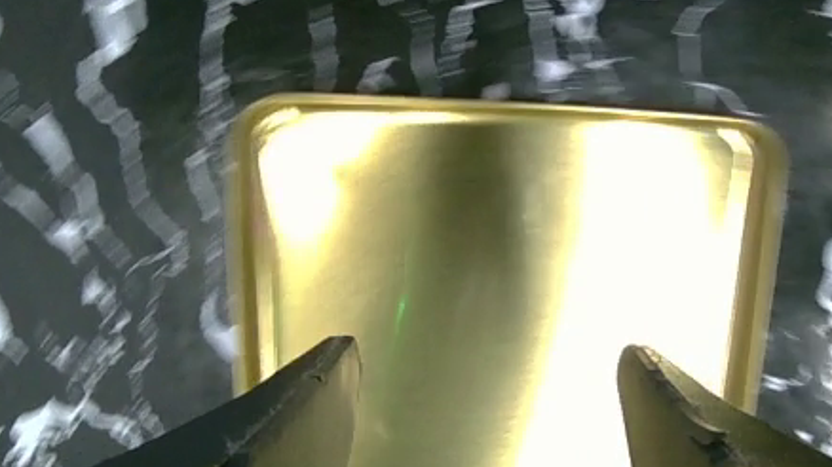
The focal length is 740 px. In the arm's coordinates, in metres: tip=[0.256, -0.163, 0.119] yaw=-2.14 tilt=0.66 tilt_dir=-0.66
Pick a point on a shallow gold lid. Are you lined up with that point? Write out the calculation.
Shallow gold lid: at (492, 245)
Where the gripper would land, going straight down: (469, 262)
Offset right in the picture ≈ 0.008 m
Offset up in the picture ≈ 0.006 m
Picture right, in the arm's axes = (cos(yaw), sin(yaw)) = (cos(-2.14), sin(-2.14)) = (-0.539, -0.842)
Picture up, in the arm's axes = (-sin(yaw), cos(yaw)) = (0.842, -0.539)
Move = offset right * picture right + offset up * picture up = 0.008 * (-0.539, -0.842) + 0.006 * (0.842, -0.539) = (0.001, -0.010) m
Target = tip + move = (0.256, -0.163) + (0.001, -0.010) = (0.257, -0.173) m
Distance to move = sqrt(0.001^2 + (-0.010)^2) = 0.010 m
Lined up (within 0.02 m)? 0.010 < 0.02, so yes
